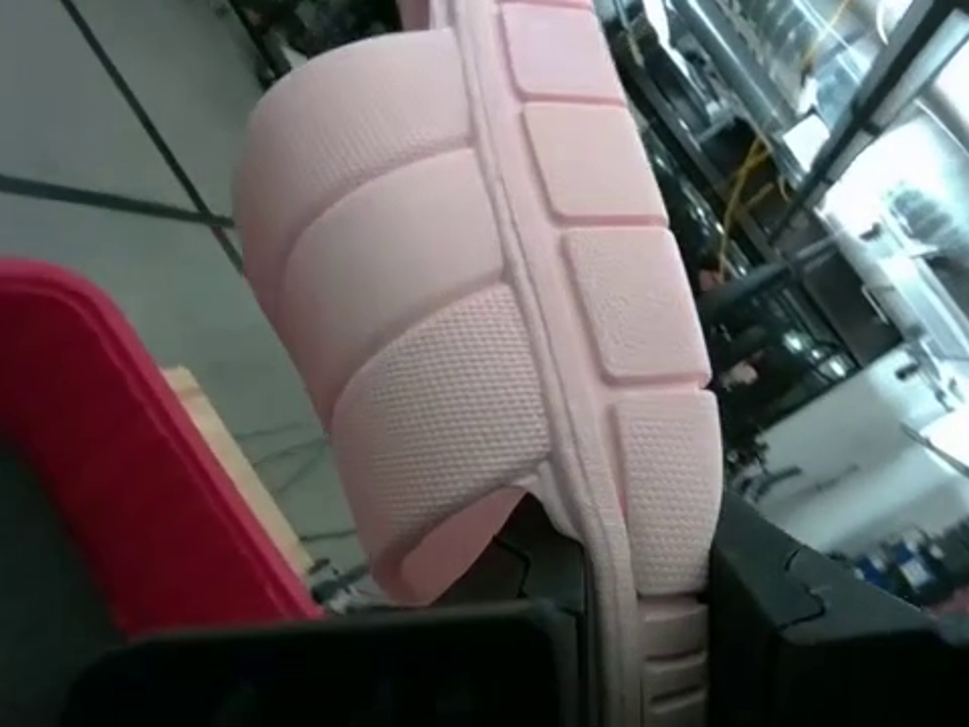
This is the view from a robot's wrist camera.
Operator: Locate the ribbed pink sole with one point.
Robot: (525, 283)
